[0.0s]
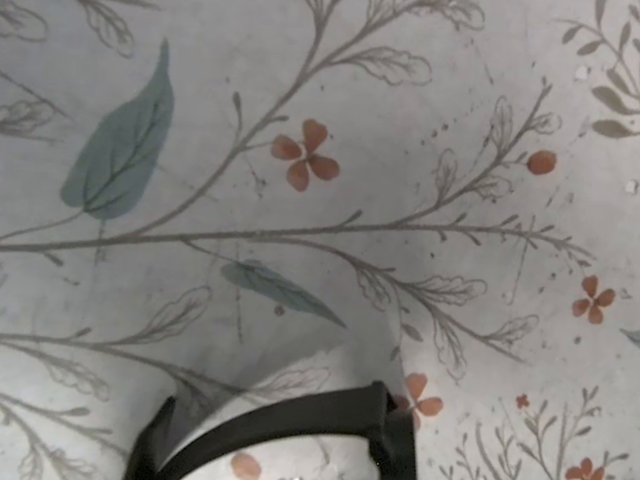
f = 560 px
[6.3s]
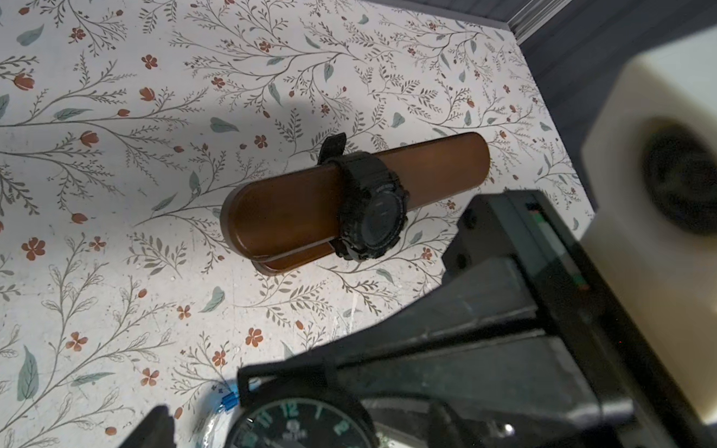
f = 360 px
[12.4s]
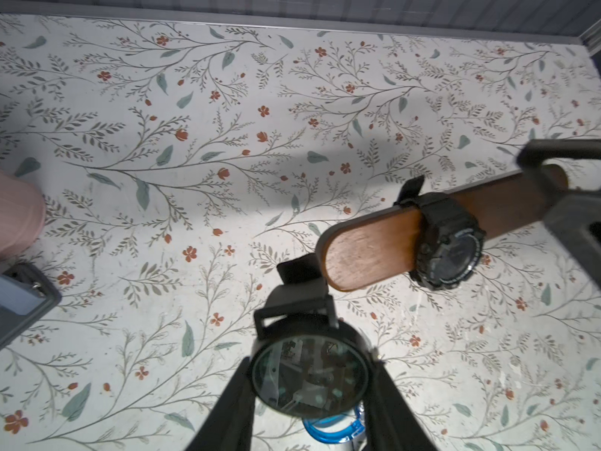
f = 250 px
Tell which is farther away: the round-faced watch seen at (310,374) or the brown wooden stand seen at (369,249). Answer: My answer is the brown wooden stand.
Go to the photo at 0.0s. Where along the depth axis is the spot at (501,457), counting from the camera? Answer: 14.1 cm or so.
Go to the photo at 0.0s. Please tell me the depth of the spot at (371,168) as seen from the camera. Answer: The camera is 12.7 cm from the spot at (371,168).
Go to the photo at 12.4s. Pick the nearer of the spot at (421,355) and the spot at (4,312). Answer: The nearer one is the spot at (4,312).
